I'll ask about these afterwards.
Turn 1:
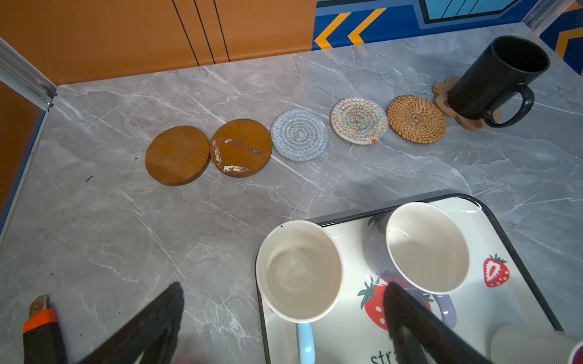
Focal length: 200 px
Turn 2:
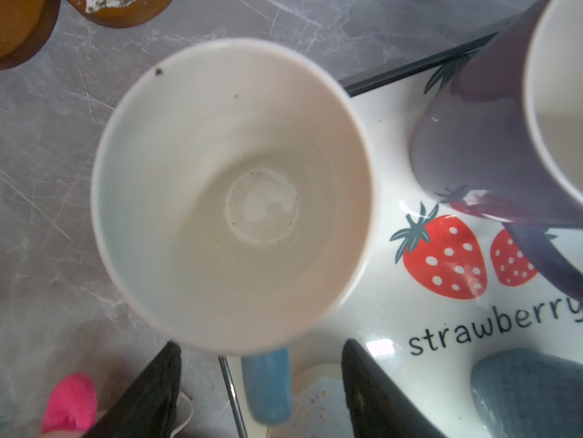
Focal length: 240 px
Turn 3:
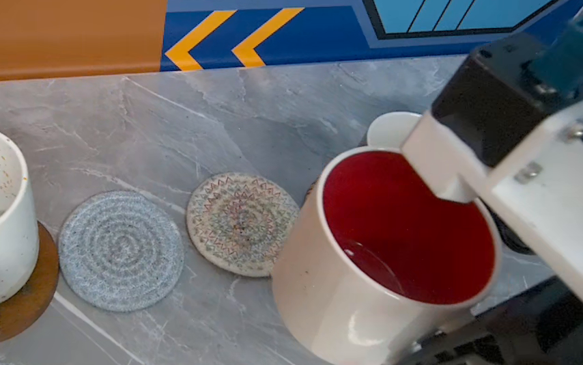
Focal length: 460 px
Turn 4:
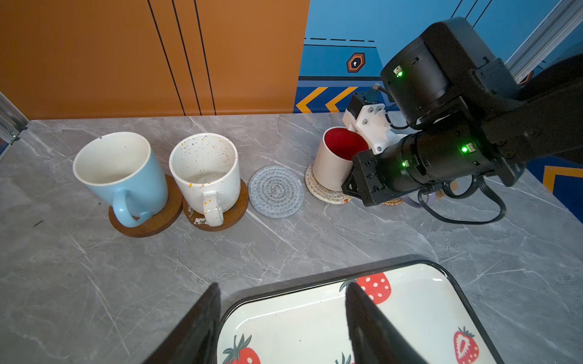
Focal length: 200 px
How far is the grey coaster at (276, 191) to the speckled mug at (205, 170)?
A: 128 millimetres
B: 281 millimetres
A
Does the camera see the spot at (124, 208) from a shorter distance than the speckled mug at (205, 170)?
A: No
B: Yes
B
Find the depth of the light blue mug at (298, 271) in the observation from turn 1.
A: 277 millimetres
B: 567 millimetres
A
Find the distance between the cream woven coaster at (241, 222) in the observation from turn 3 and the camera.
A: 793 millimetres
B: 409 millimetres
B
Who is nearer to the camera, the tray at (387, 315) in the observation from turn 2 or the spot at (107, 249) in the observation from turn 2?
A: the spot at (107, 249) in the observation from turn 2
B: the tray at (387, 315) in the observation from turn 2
A
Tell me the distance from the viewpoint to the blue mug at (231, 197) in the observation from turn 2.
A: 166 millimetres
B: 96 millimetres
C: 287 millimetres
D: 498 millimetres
A
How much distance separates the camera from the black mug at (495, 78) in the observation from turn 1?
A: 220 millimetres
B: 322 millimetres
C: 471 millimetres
B
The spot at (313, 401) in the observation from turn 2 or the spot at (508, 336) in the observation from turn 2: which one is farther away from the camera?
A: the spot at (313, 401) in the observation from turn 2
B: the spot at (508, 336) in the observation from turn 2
B
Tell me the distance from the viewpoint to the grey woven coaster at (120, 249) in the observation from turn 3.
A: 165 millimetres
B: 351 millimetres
B
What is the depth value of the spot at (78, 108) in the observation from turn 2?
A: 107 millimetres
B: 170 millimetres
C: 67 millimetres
B
